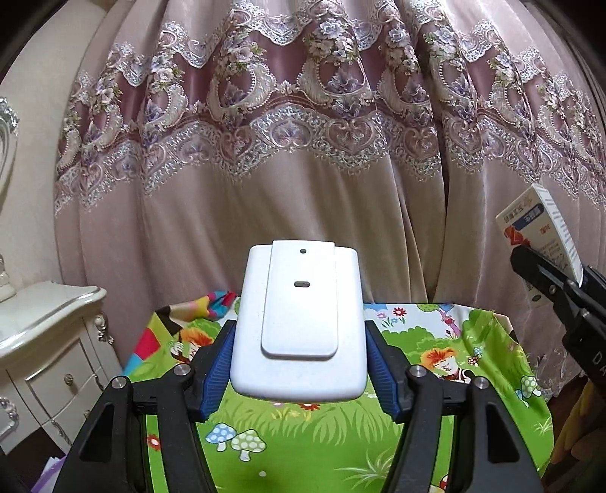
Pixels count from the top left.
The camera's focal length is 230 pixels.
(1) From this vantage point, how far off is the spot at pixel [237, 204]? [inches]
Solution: 23.7 inches
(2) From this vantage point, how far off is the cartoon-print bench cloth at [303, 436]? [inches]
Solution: 11.9 inches
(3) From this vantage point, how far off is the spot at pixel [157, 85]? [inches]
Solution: 17.2 inches
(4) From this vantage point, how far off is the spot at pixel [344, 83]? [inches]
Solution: 17.7 inches
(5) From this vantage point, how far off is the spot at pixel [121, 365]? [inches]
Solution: 19.0 inches
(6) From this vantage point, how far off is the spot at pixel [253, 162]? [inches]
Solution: 21.5 inches
